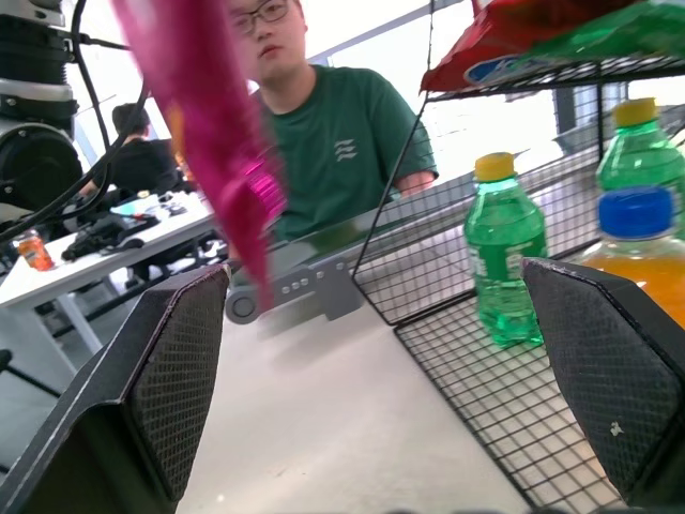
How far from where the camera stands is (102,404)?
0.181 ft

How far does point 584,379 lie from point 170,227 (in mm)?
1291

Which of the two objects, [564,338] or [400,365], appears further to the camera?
[400,365]

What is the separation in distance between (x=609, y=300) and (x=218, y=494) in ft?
1.00

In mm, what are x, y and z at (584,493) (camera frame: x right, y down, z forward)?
(134, 129, 224)

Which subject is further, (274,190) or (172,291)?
(274,190)

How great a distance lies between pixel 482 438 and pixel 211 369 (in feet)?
0.81

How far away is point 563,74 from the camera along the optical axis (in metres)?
0.21

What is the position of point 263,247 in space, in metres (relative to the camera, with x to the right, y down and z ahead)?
(-0.027, -0.002, 0.159)

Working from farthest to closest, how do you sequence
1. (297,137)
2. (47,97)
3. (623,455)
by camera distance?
1. (297,137)
2. (47,97)
3. (623,455)

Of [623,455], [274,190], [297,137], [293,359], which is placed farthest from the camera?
[297,137]

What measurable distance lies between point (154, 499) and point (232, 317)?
1.228ft

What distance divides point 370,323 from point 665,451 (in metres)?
0.38

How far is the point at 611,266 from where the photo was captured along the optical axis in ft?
0.65

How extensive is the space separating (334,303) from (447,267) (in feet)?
0.47

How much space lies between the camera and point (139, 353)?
0.06 m

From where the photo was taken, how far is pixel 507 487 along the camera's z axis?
239mm

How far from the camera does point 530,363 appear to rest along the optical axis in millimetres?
322

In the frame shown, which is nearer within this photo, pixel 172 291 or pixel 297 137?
pixel 172 291

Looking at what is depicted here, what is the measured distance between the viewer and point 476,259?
12.96 inches

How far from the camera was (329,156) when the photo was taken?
0.97 m

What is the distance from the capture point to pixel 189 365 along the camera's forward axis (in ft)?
0.24

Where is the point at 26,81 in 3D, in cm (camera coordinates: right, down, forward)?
(-21.3, -11.8, 28.8)
